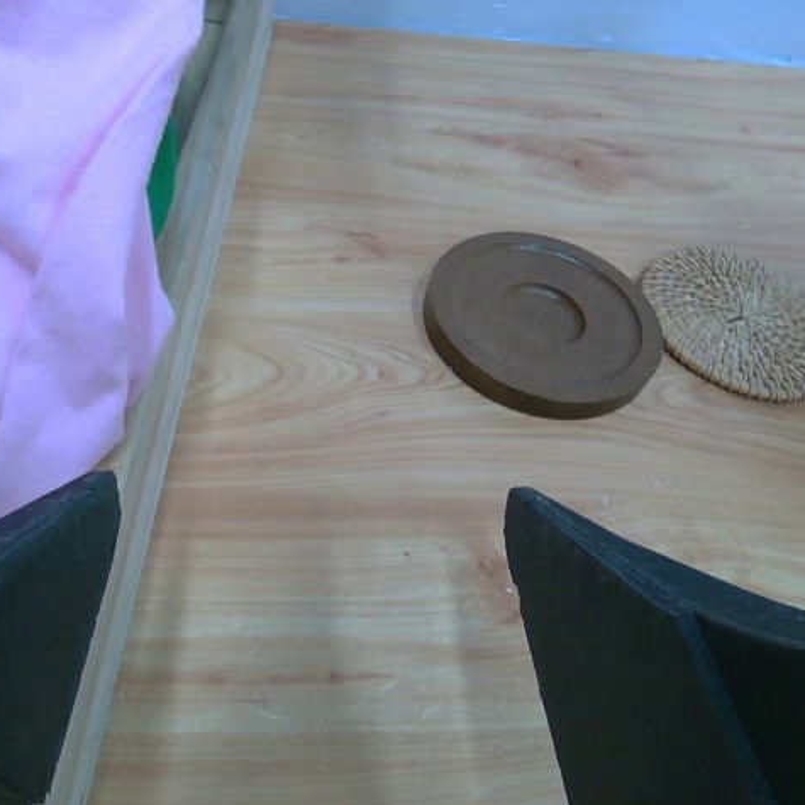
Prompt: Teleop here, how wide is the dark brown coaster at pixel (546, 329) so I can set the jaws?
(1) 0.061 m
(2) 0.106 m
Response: 2

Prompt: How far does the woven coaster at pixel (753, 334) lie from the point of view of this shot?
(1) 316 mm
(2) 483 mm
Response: 1

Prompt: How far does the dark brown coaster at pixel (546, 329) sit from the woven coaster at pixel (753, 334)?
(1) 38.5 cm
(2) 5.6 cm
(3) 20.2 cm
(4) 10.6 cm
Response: 4

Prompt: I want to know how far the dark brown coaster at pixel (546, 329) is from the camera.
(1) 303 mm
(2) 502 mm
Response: 1

